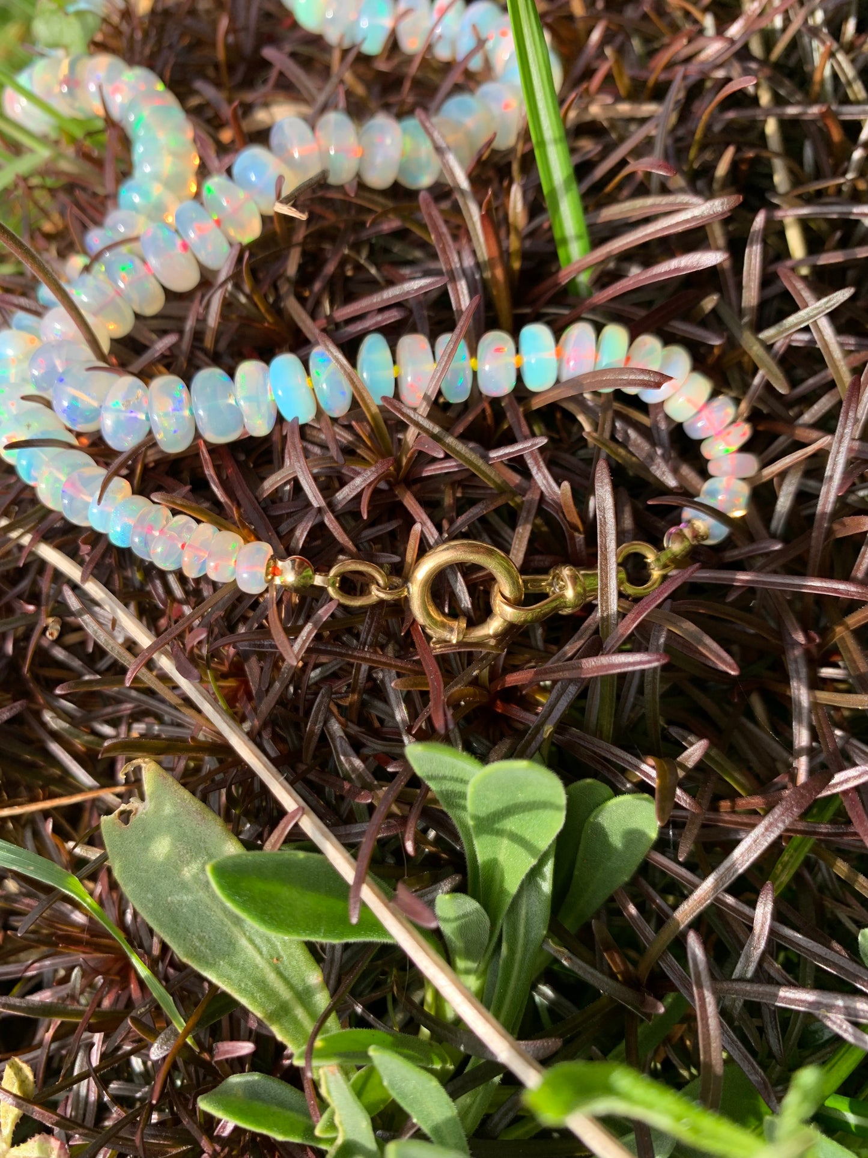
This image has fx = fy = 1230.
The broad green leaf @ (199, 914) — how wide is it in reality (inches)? 0.4
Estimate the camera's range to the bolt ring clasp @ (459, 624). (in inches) 4.2
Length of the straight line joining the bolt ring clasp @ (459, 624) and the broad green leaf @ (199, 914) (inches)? 1.3
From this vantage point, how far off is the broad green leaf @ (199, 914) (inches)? 4.1
